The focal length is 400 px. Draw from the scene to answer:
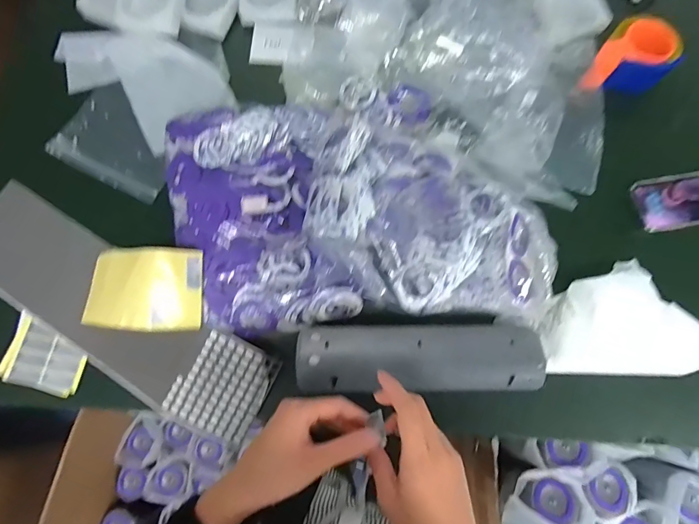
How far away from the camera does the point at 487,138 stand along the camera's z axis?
619 mm

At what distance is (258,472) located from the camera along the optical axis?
33.2cm

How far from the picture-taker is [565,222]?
63.4cm

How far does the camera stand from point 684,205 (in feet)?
2.013

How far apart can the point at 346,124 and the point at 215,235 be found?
9.42 inches

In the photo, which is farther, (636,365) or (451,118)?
(451,118)

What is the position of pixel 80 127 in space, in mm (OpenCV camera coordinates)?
(-444, -222, 661)

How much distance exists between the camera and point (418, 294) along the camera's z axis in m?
0.539

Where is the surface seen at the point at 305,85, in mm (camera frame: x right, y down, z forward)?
(-74, -298, 674)

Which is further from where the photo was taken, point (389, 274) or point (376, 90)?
point (376, 90)

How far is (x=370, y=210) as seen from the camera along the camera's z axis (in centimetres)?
50.8

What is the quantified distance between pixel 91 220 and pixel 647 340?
0.996 meters

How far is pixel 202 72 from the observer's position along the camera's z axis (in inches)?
26.90

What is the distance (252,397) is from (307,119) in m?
0.417

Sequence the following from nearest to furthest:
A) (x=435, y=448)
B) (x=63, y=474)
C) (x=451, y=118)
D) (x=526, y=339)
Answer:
(x=435, y=448) < (x=526, y=339) < (x=451, y=118) < (x=63, y=474)

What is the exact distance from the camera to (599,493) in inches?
24.81

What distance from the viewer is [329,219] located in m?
0.504

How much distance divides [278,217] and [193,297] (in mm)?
160

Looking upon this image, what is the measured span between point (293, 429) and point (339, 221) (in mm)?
251

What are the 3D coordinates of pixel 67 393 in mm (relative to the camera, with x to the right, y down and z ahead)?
(-395, 184, 563)

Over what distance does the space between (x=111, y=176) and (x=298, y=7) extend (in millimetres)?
417

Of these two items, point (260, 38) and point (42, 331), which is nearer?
point (42, 331)

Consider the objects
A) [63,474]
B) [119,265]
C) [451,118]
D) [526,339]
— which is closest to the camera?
[526,339]
